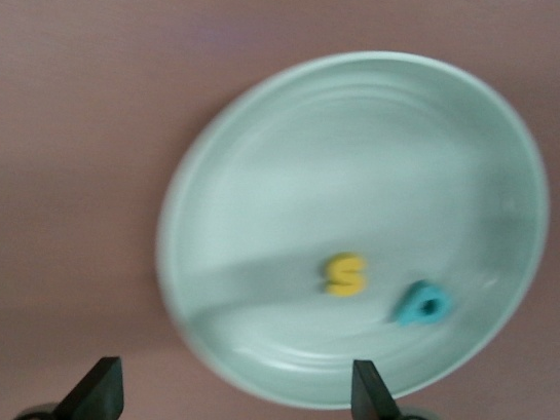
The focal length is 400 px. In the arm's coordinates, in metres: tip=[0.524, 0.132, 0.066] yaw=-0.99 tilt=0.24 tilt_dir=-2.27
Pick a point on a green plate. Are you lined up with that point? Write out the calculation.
Green plate: at (385, 156)
Where the gripper would land: (238, 291)
Offset right in the picture ≈ 0.079 m
Offset up in the picture ≈ 0.074 m
Picture right, in the arm's axes = (cos(yaw), sin(yaw)) = (cos(-0.99), sin(-0.99)) = (0.549, -0.836)
Picture up, in the arm's axes = (-sin(yaw), cos(yaw)) = (0.836, 0.549)
Move = offset right × picture right + offset up × picture up = 0.079 × (0.549, -0.836) + 0.074 × (0.836, 0.549) = (0.105, -0.025) m
New position = tip + move = (0.524, 0.132) + (0.105, -0.025) = (0.629, 0.107) m
Length of the move = √(0.105² + (-0.025)²) = 0.108 m
Lined up (within 0.02 m)? 0.108 ≥ 0.02, so no
